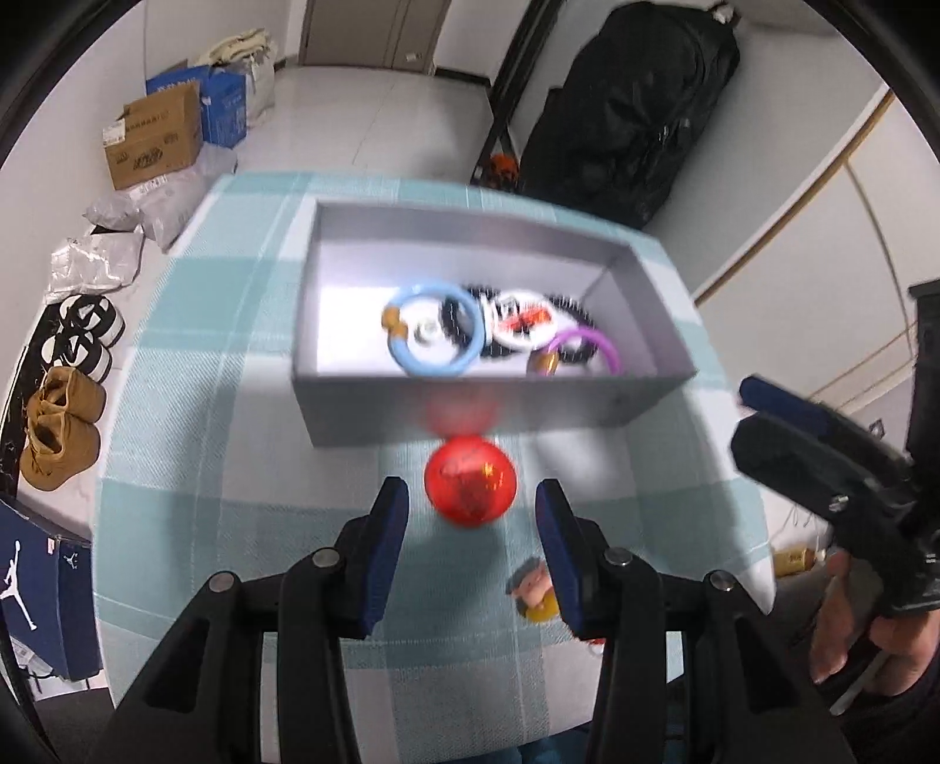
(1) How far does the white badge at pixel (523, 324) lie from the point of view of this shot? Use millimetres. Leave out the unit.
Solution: 199
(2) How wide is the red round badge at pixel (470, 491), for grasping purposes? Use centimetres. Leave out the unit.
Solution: 4.3
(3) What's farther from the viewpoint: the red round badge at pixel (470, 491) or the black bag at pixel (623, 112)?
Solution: black bag
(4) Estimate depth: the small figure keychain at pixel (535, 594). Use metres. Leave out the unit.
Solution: 0.135
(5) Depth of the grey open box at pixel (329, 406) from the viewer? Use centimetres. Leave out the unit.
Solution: 11.9
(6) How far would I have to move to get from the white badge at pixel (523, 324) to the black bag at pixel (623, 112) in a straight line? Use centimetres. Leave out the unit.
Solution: 35.7
